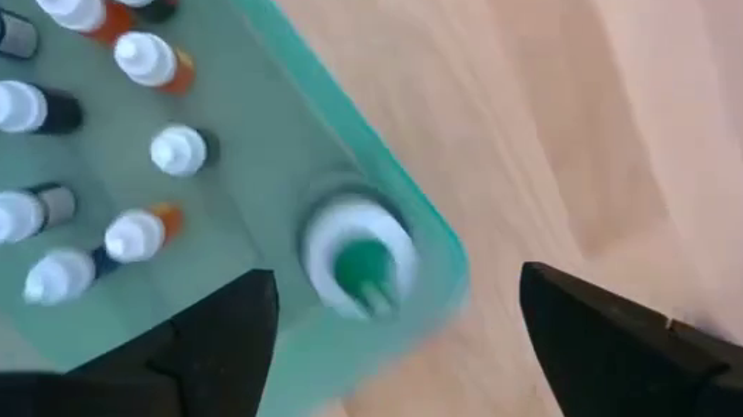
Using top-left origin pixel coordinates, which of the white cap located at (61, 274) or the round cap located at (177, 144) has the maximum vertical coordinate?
the white cap
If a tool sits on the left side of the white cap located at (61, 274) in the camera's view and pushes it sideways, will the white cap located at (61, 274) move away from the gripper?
no
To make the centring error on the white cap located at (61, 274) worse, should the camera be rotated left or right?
right
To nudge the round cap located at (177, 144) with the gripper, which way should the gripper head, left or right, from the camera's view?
left
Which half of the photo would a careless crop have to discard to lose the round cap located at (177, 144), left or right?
left
